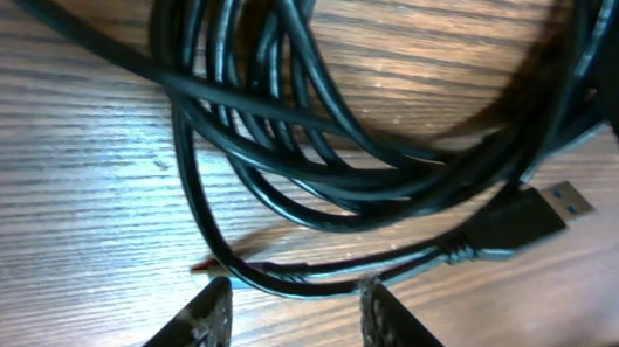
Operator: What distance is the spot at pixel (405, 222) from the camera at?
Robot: About 163 mm from the camera.
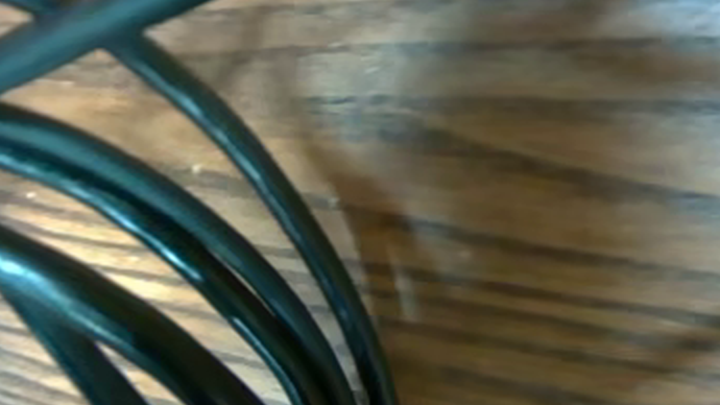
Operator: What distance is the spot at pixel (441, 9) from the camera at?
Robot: About 97 mm from the camera.
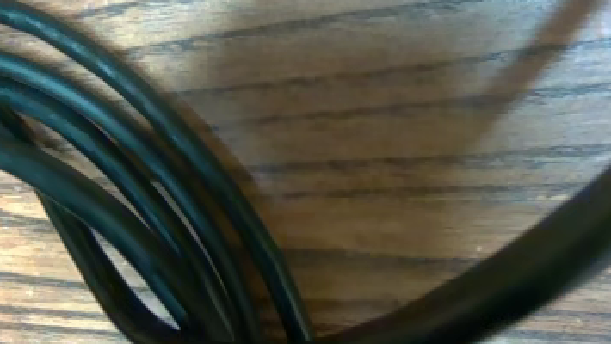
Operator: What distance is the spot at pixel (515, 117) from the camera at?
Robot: About 90 mm from the camera.
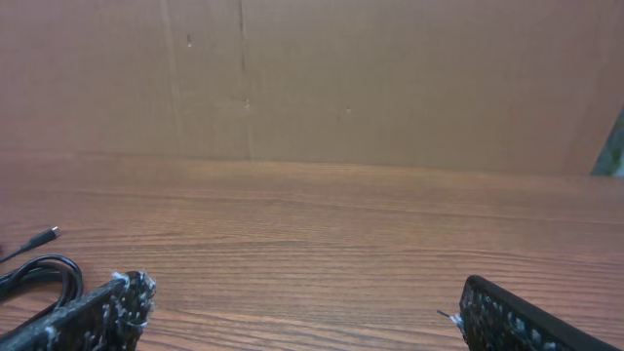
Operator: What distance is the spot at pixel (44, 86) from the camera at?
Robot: About 619 mm from the camera.
